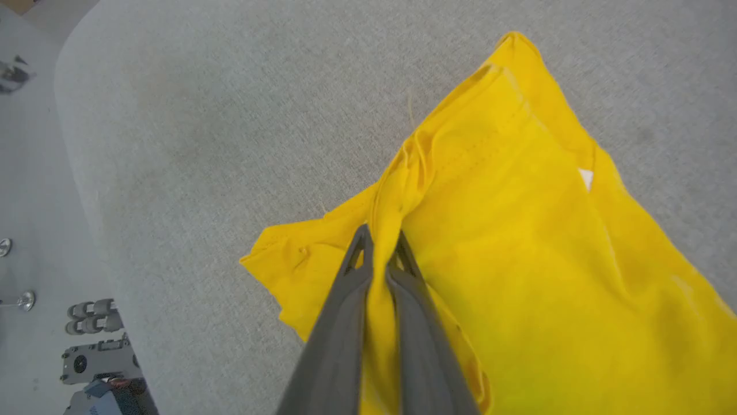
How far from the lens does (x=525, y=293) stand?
12.3 cm

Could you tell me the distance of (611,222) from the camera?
0.125 metres

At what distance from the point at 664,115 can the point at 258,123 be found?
21.6 cm

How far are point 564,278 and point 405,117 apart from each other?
10.7cm

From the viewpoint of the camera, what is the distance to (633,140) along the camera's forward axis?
0.438 feet

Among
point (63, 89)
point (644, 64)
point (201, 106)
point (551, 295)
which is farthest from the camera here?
point (63, 89)

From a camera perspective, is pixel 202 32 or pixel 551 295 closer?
pixel 551 295

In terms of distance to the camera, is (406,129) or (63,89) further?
(63,89)

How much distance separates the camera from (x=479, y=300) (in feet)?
0.400

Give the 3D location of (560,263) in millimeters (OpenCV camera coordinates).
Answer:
(84, 25, 123)

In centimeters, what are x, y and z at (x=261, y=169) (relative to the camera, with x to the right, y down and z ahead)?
(-6.1, -2.1, 16.2)

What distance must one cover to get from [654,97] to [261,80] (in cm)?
21.9

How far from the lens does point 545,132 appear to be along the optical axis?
0.131m

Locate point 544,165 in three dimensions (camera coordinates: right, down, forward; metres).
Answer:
(0.080, -0.018, 0.130)

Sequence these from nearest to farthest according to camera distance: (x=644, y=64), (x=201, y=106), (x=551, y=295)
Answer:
(x=551, y=295) < (x=644, y=64) < (x=201, y=106)

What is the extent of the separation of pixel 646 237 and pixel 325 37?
0.202m

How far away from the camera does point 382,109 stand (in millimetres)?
158

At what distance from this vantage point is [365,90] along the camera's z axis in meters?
0.164

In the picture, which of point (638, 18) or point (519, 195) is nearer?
point (519, 195)

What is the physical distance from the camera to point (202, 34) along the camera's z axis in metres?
0.203

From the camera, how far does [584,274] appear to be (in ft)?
0.395

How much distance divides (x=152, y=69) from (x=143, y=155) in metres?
0.070

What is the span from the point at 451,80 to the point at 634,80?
9.4 cm
